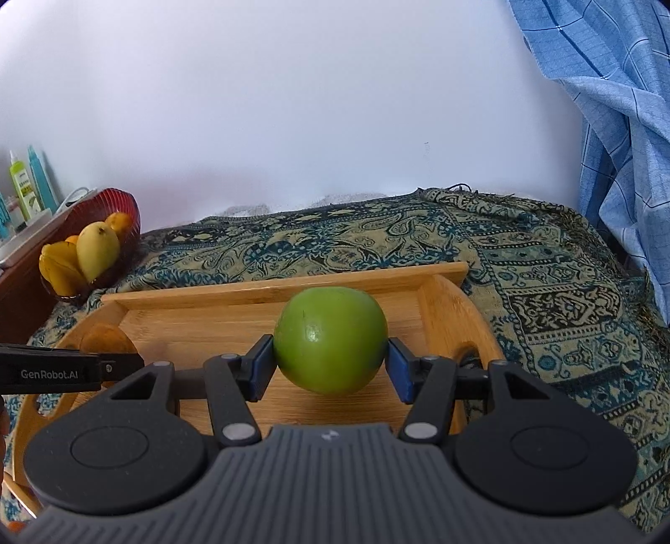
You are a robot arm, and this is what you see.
**In this photo, would you say the red bowl seen at (x=110, y=201) is down or up from the green fruit seen at (x=331, y=333)?**
Up.

**Based on the image, is the green fruit seen at (x=331, y=333) less than 8 cm across? (yes/no)**
Yes.

**From where the camera sits, is the green fruit seen at (x=331, y=333) closer or farther than the wooden tray seen at (x=187, y=325)?**
Closer.

**The green fruit seen at (x=331, y=333) stays where it is. Does the wooden tray seen at (x=187, y=325) need to be moved left or right to reach it?**
Right.

**would the wooden tray seen at (x=187, y=325) travel farther from the camera or closer to it on its way to the red bowl seen at (x=110, y=201)?**
Farther.

**On screen, is the red bowl seen at (x=110, y=201) positioned down or up compared with the wooden tray seen at (x=187, y=325)?**
Up.

**Looking at the picture, would you say the red bowl seen at (x=110, y=201) is left or right of the green fruit seen at (x=331, y=333)?**
Left.

